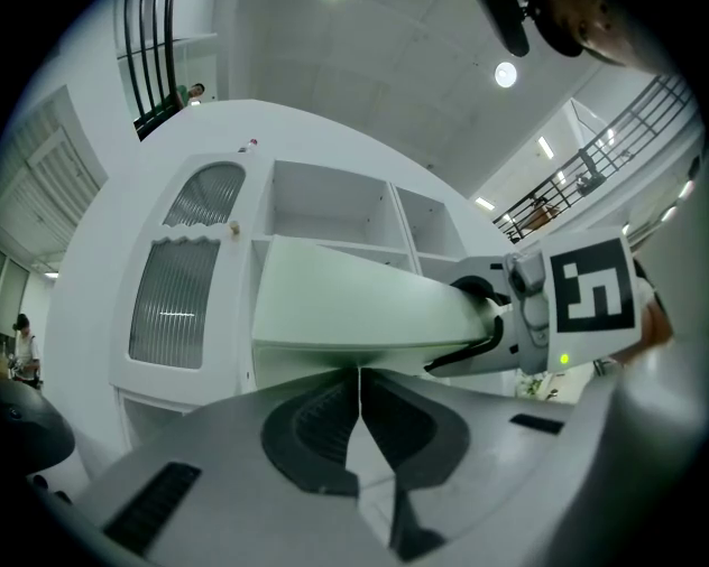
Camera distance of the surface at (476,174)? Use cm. 315.7 cm
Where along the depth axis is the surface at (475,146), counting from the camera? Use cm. 256.0 cm
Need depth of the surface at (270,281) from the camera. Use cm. 6.3 cm
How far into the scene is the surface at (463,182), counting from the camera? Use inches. 134.9 in
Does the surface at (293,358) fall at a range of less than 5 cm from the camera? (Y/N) N
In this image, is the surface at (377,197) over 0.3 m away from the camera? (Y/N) Y
